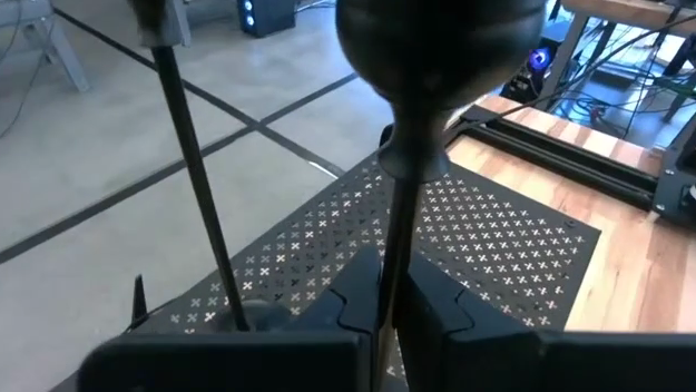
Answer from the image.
what depth is the spot at pixel (312,139) at

Roughly 7.1 ft.

How far back from the lens is the spot at pixel (100,20)?

About 12.0 ft.

What's the camera's distance to the spot at pixel (402,117)?

Depth: 0.2 ft.

Now determine: the slim black stemmed holder near (398,163) or the spot at pixel (201,45), which is farther from the camera?

It would be the spot at pixel (201,45).

I'm wondering how far the slim black stemmed holder near (398,163) is from the spot at pixel (312,139).

They're about 7.0 ft apart.

For this image, determine the depth of the spot at pixel (301,201).

Approximately 5.8 ft.

I'm trying to figure out if the spot at pixel (29,166) or the spot at pixel (231,216) is closer to the camera. Which?

It looks like the spot at pixel (231,216) is nearer.

Q: distance between the spot at pixel (402,117) and the spot at pixel (301,201)?

My estimate is 5.7 ft.

